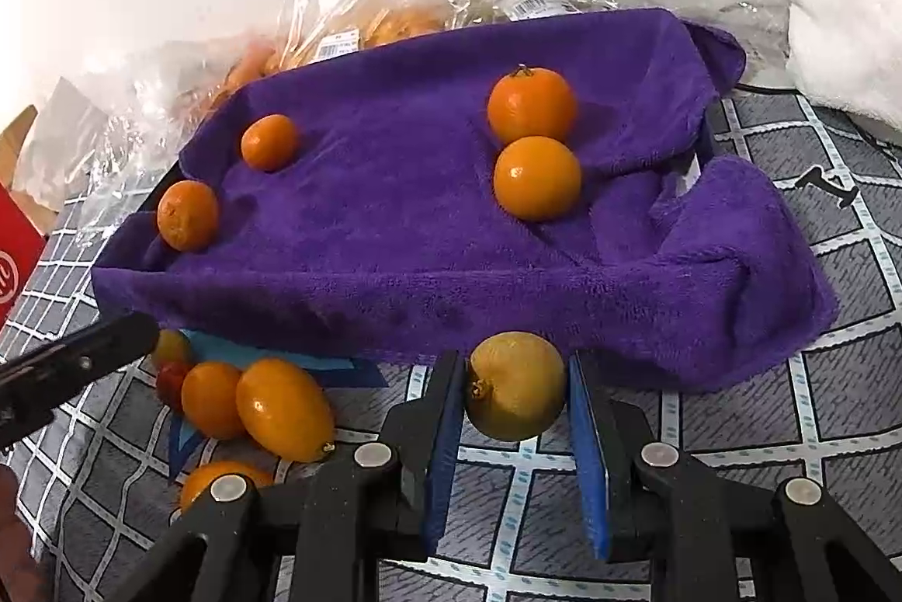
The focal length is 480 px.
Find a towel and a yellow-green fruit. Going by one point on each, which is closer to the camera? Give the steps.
Towel: at (429, 211), depth ≈ 21.7 cm
Yellow-green fruit: at (515, 386), depth ≈ 10.4 cm
Depths: 10.4 < 21.7
Closer: yellow-green fruit
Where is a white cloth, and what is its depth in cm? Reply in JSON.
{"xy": [895, 26], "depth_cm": 15.0}
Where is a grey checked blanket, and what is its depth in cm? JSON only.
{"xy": [895, 374], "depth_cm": 11.0}
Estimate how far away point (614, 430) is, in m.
0.084
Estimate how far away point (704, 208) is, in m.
0.142
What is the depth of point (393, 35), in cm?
35.4
